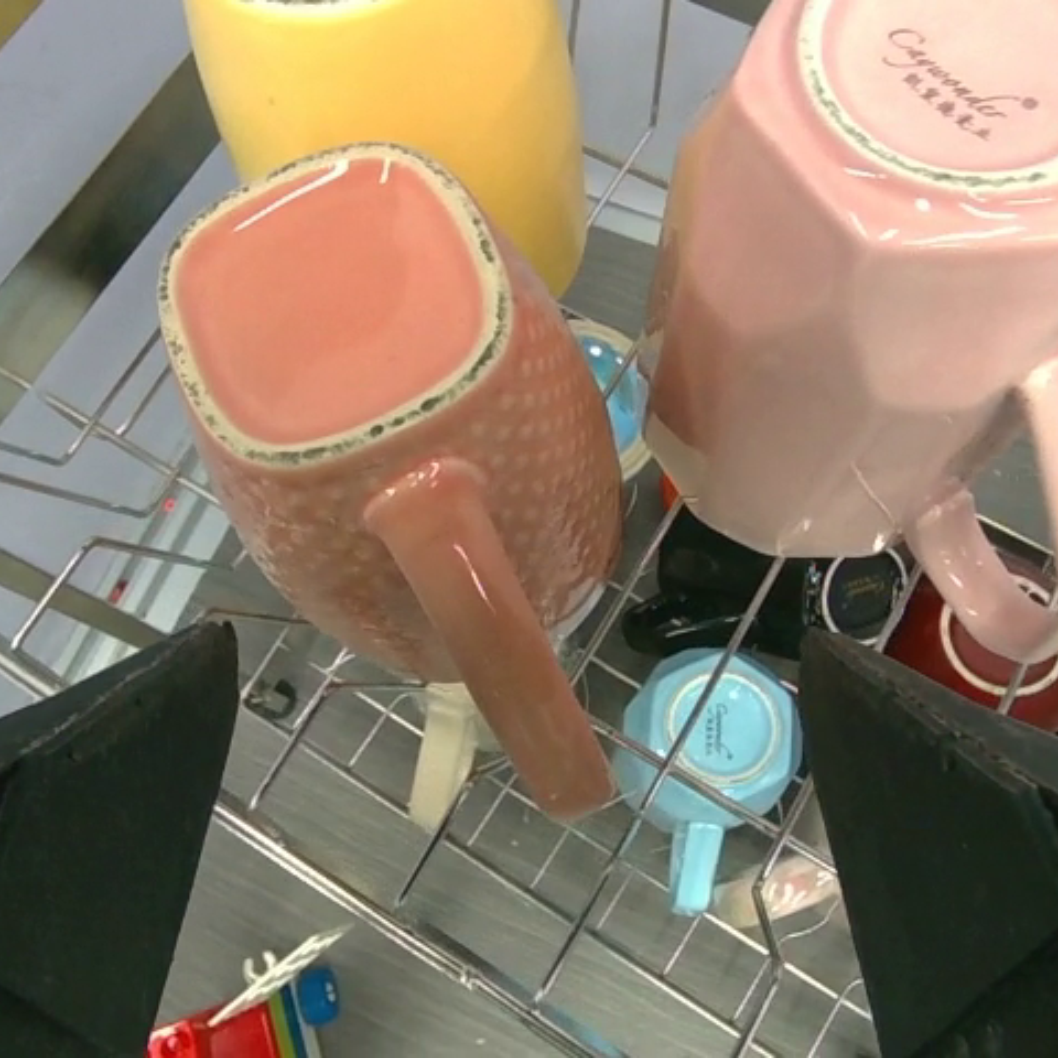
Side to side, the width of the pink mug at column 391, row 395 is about 6.5 centimetres.
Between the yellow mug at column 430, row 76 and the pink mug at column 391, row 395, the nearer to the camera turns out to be the pink mug.
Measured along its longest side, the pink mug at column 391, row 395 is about 12.1 centimetres.
